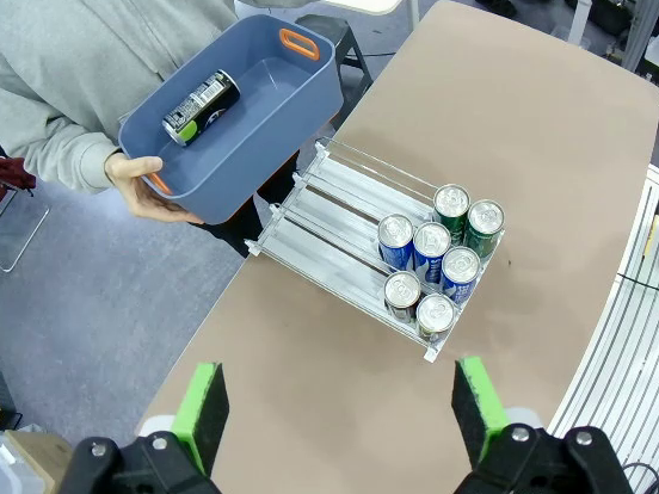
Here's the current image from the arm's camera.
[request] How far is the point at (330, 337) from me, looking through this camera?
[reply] 0.70 m
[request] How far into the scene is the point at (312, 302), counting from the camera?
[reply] 0.72 m
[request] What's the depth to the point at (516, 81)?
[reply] 0.79 m
